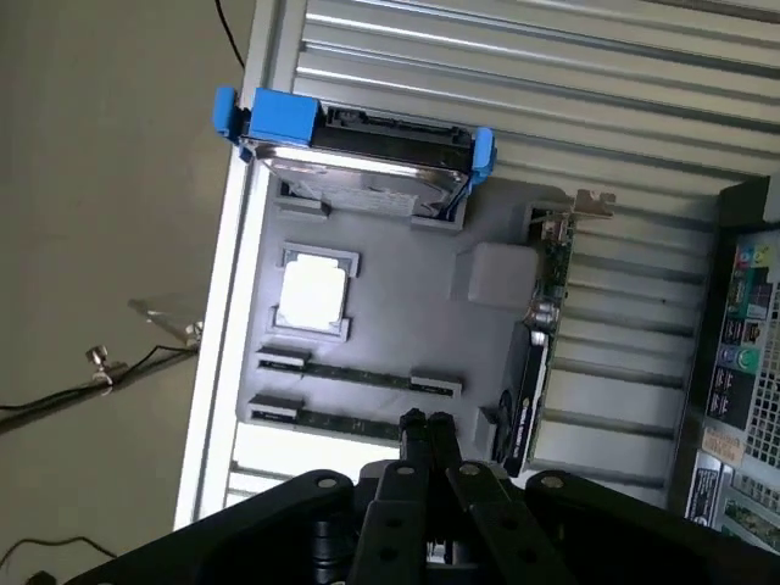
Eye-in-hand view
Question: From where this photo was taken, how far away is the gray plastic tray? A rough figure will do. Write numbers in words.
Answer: Thirty-five centimetres.

